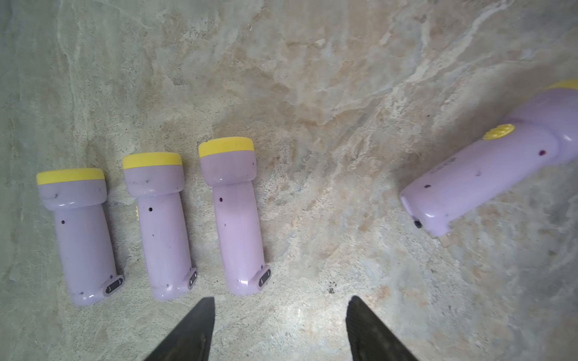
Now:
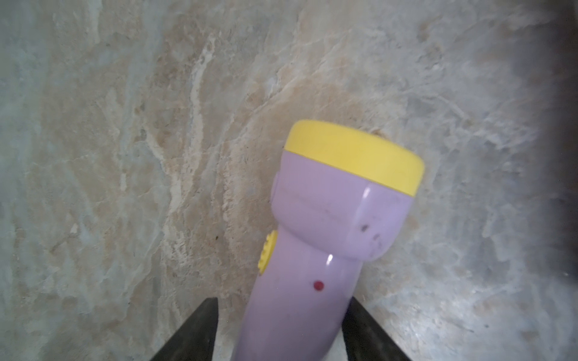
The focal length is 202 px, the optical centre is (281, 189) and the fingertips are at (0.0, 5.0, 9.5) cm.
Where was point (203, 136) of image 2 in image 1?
[463, 51]
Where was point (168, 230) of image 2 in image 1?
[396, 91]
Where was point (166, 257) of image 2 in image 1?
[383, 106]
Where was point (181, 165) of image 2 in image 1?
[436, 58]
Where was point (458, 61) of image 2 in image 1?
out of view
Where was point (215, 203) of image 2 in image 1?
[441, 96]
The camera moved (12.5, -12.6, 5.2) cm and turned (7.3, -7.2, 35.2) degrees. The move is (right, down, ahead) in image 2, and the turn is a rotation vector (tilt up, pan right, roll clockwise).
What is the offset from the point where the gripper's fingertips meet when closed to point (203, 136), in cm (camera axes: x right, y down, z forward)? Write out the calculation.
In image 1: (463, 51)
Lens distortion: small
Corrected for the turn = (463, 51) rotated by (-7.3, 7.2, -35.2) degrees = (380, -8)
Shift in x = 380 - 203 = 177 px
Pixels from centre = 380 - 281 = 99 px
Depth = (focal length × move right - pixels from centre × move ahead) / shift = (202 × 12.5 - 99 × 5.2) / 177 = (2525 - 514.8) / 177 = 2010.2 / 177 = 11.4 cm
Right of the camera ≈ -4.3 cm
Down from the camera ≈ -2.8 cm
From the fingertips = (right, down, depth) - fingertips = (-4.3, -2.8, 11.4) - (0.0, 5.0, 9.5) = (-4.3, -7.8, 1.9) cm
Between the fingers? no
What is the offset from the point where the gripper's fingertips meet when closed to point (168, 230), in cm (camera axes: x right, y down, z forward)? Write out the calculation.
In image 1: (396, 91)
Lens distortion: small
Corrected for the turn = (396, 91) rotated by (-7.3, 7.2, -35.2) degrees = (349, 61)
Shift in x = 349 - 168 = 181 px
Pixels from centre = 349 - 281 = 68 px
Depth = (focal length × move right - pixels from centre × move ahead) / shift = (202 × 12.5 - 68 × 5.2) / 181 = (2525 - 353.6) / 181 = 2171.4 / 181 = 12.0 cm
Right of the camera = (x - centre x) × depth / focal length = (168 - 281) × 12.0 / 202 = -6.7 cm
Down from the camera = (y - centre y) × depth / focal length = (230 - 189) × 12.0 / 202 = 2.4 cm
From the fingertips = (right, down, depth) - fingertips = (-6.7, 2.4, 12.0) - (0.0, 5.0, 9.5) = (-6.7, -2.6, 2.5) cm
Between the fingers? no
